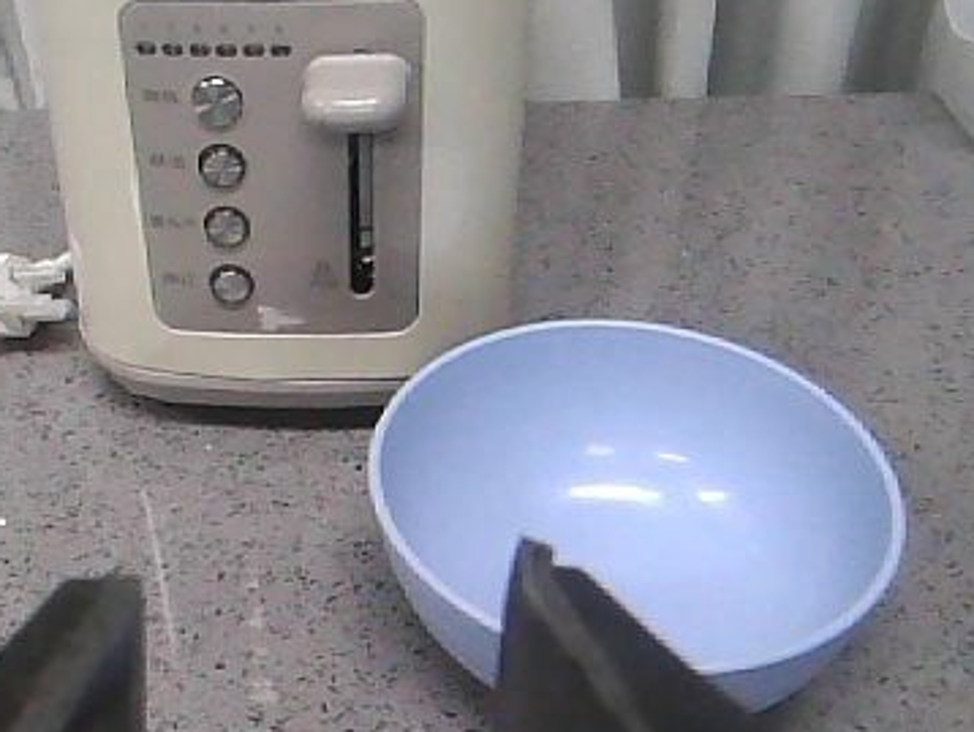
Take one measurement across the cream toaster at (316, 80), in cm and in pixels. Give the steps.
Real size ≈ 13.7 cm
Opposite edges: (44, 80), (523, 80)
Size in pixels = 523 − 44 = 479 px
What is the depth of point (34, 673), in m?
0.094
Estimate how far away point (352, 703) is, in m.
0.354
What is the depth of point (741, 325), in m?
0.486
